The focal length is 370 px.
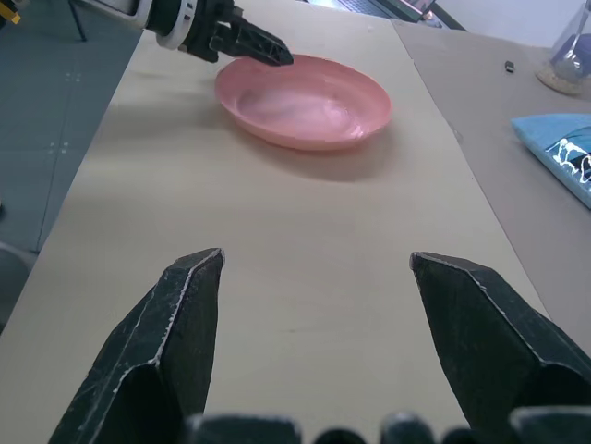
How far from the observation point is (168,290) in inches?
2.75

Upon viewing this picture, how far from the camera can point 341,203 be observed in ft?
1.116

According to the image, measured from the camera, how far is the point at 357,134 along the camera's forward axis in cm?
40.6

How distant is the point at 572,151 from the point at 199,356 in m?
0.499

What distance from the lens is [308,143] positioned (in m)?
0.354

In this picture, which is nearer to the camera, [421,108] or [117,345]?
[117,345]

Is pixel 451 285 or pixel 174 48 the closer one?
pixel 451 285

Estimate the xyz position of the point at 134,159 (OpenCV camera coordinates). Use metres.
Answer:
(-0.140, -0.056, 0.326)

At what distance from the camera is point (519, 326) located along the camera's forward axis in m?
0.062

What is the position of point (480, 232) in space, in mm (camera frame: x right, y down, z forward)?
(189, 11, 360)

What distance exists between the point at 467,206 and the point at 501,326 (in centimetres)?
35.4

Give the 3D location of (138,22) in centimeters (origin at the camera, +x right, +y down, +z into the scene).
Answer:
(-13.3, -17.5, 31.7)

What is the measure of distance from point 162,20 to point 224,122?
0.351ft

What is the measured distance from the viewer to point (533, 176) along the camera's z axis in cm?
44.5

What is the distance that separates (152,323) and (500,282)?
0.067 metres

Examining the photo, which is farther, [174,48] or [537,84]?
[537,84]

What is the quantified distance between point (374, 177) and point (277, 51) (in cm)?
16.6

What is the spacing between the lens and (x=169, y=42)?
0.338m

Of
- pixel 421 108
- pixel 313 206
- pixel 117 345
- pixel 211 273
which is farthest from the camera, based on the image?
pixel 421 108

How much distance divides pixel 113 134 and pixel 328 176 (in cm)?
20.9

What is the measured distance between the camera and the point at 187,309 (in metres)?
0.068

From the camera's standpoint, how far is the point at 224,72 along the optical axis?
0.393m

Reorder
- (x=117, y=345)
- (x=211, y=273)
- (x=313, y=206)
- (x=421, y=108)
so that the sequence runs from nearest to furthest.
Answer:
1. (x=117, y=345)
2. (x=211, y=273)
3. (x=313, y=206)
4. (x=421, y=108)
